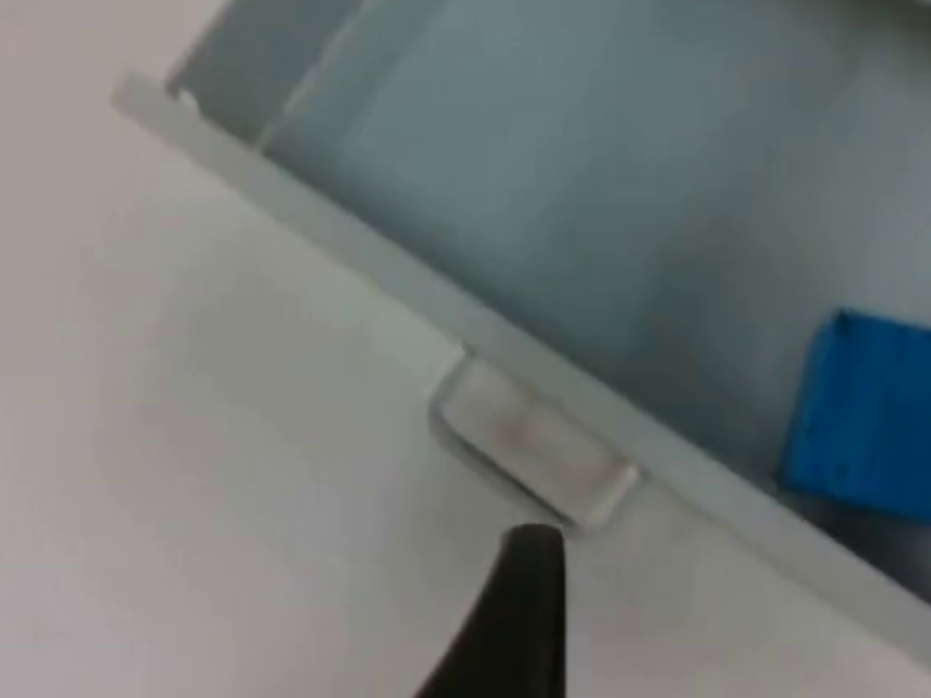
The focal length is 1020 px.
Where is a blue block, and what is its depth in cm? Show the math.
Pixel: (903, 424)
Opposite edges: (880, 512), (926, 329)
Span in pixels = sqrt((926 - 880)^2 + (512 - 329)^2) = 189 px
True span ≈ 5.3 cm
Depth = focal length * true span / span in pixels = 1020 * 5.3 / 189 = 28.6 cm
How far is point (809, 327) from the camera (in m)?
0.334
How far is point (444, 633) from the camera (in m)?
0.315
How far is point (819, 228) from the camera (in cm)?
34.3
